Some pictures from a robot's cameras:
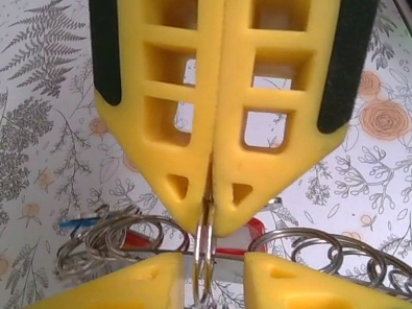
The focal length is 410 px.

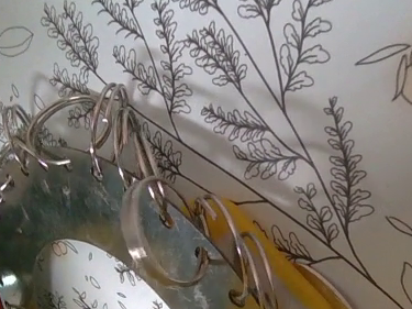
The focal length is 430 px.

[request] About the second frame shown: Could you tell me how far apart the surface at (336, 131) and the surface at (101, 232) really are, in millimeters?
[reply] 77 mm
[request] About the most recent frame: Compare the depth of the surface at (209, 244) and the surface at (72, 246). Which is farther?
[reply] the surface at (72, 246)
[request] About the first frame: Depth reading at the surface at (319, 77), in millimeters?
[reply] 74 mm
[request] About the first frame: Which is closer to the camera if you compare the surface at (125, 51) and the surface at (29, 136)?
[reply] the surface at (125, 51)
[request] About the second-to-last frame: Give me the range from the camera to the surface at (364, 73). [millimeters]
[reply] 358 mm
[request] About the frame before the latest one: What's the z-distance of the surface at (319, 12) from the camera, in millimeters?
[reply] 70 mm
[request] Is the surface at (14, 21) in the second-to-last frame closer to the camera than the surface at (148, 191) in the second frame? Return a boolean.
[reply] false
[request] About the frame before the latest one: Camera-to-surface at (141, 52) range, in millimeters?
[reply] 79 mm
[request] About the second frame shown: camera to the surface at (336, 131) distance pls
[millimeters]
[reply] 84 mm
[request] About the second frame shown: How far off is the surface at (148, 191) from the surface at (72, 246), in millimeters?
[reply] 59 mm
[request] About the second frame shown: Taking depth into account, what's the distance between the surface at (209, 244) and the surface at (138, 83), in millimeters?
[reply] 46 mm
